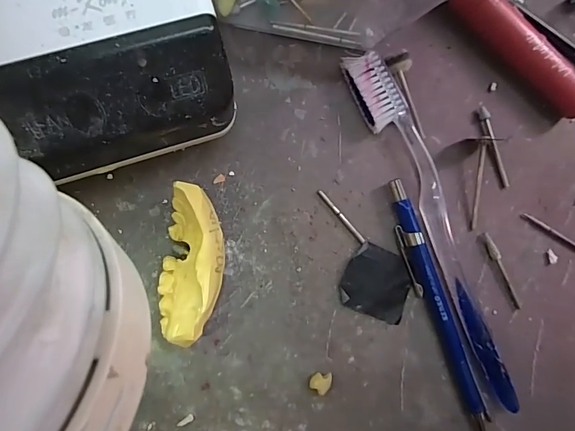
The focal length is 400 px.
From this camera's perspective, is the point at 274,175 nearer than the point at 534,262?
Yes

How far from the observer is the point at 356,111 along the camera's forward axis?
0.20 meters

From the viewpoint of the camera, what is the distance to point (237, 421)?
187 mm

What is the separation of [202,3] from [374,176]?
116 mm

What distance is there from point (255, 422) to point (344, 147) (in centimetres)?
14.0

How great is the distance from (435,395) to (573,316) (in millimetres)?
87

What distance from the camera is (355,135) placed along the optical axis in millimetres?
199

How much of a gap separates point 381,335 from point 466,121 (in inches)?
4.66

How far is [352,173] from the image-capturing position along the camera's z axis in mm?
199

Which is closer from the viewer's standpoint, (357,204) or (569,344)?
(357,204)

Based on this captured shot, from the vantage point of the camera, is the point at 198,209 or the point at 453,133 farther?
the point at 453,133

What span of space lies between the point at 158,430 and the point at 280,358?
65 mm

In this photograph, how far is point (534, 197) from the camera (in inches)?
8.53

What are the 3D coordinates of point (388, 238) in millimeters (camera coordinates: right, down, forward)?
(50, 12, 201)

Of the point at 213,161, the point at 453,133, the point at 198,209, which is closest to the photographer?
the point at 198,209

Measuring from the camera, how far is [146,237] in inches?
7.08

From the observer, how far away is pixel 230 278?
0.613ft

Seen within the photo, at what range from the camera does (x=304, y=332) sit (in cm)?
19.3

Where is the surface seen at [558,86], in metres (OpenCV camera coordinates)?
(0.134, -0.064, 0.204)

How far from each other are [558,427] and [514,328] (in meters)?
0.06

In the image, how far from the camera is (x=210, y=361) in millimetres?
185

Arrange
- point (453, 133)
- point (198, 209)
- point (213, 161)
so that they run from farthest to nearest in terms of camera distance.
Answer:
1. point (453, 133)
2. point (213, 161)
3. point (198, 209)

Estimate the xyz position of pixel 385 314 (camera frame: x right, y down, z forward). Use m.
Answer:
(0.049, 0.049, 0.200)
